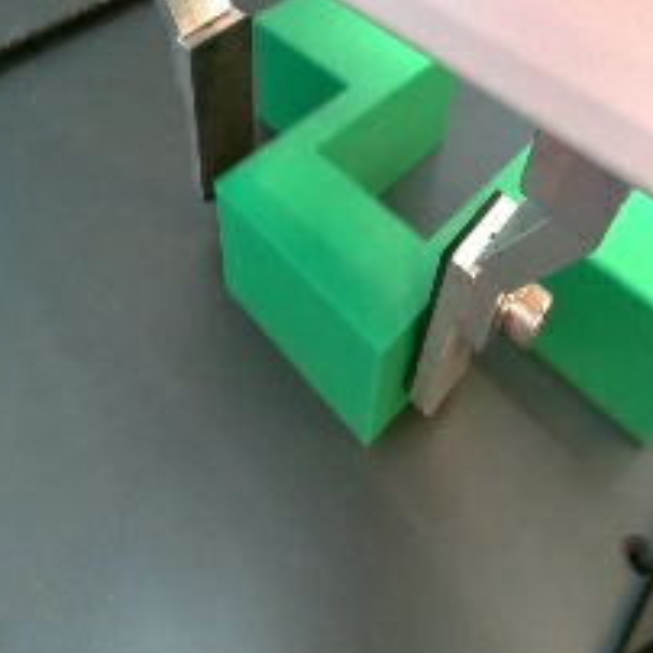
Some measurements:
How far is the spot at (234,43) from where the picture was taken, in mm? ~151 mm
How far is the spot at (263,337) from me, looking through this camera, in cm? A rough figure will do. ~15 cm
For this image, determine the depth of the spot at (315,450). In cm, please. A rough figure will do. ~13 cm
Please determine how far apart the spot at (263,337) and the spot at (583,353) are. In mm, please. ~88 mm
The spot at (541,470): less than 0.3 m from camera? Yep
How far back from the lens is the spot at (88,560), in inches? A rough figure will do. ~4 in
